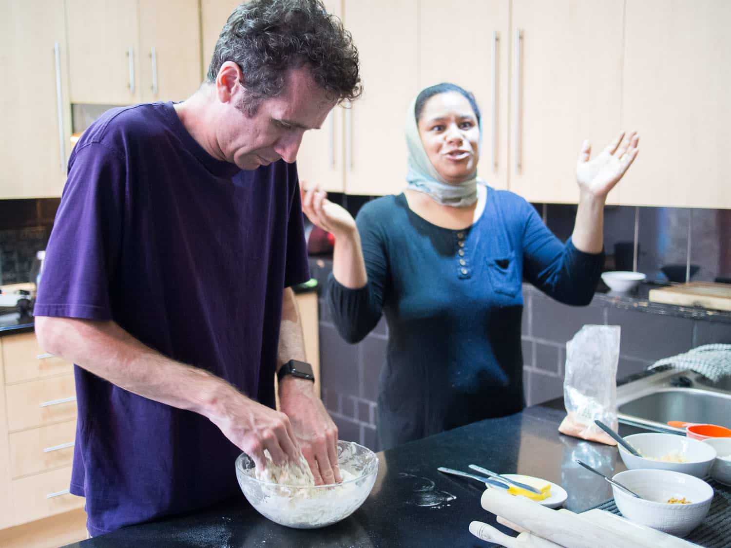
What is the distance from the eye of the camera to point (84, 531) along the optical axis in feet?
9.34

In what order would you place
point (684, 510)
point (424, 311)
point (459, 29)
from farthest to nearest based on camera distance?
point (459, 29) > point (424, 311) > point (684, 510)

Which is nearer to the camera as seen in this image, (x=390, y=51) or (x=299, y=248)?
(x=299, y=248)

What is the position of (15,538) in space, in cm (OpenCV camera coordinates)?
(-129, 98, 272)

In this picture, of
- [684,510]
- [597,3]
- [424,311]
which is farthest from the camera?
[597,3]

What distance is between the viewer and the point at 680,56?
6.48 feet

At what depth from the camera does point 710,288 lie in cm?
224

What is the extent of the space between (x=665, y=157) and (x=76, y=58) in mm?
2308

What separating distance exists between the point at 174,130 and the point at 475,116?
92cm

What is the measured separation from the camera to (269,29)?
1.12 meters

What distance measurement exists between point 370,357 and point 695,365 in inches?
59.4

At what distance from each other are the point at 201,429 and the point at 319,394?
2254mm

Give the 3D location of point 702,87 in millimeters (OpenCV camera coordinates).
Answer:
(890, -491, 1940)

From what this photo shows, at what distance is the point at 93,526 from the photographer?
3.93 feet

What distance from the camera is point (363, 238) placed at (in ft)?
6.04

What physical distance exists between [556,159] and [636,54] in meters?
0.38

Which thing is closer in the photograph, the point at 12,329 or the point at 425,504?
the point at 425,504

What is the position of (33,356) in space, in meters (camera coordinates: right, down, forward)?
(-1.20, 0.30, 2.66)

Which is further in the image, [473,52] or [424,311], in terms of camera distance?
[473,52]

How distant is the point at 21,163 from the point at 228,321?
206 centimetres

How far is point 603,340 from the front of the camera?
1.52m

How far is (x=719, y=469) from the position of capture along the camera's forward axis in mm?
1264

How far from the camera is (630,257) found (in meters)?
2.51
